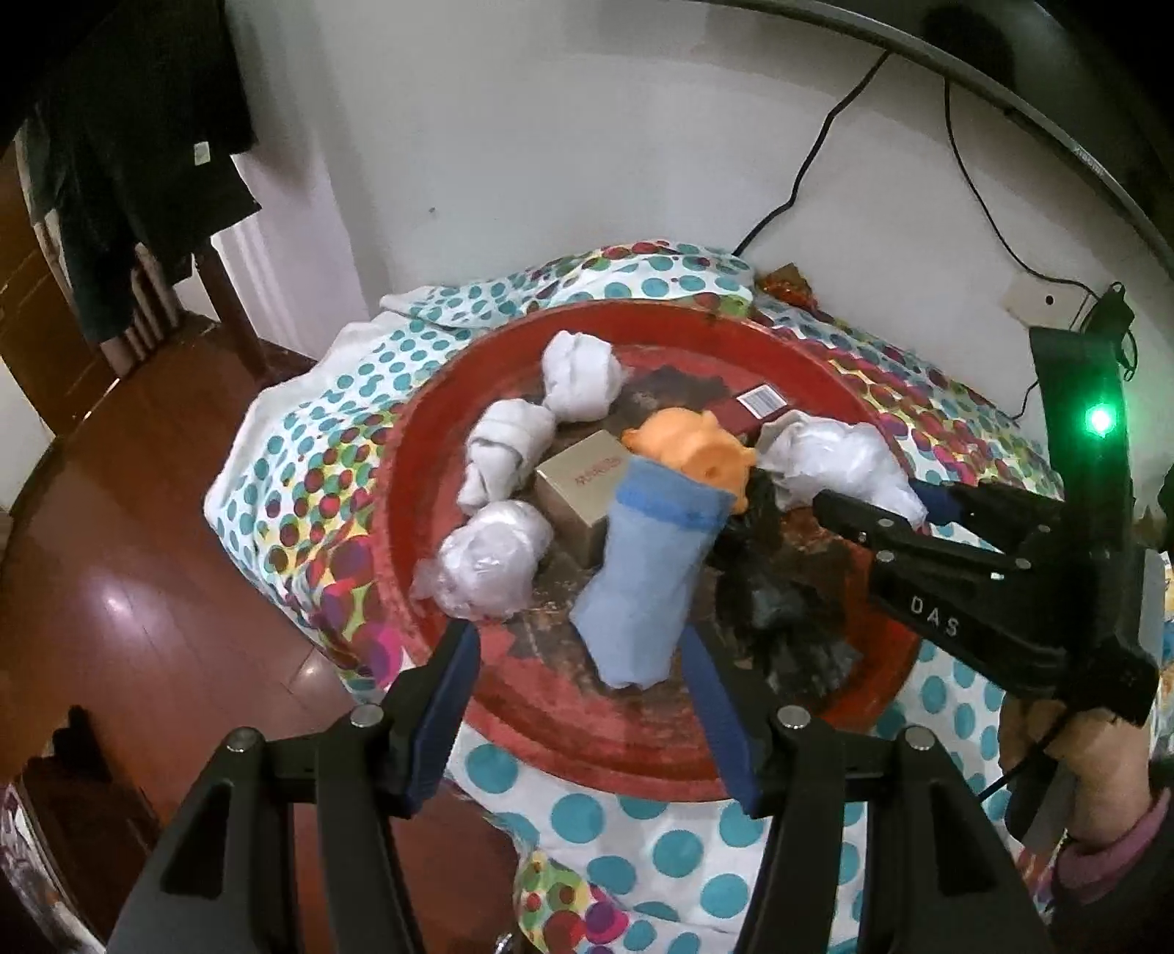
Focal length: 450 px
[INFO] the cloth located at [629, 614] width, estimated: 41 mm
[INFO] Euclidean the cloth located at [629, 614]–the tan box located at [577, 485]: 69 mm
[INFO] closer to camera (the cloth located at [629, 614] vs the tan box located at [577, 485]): the cloth
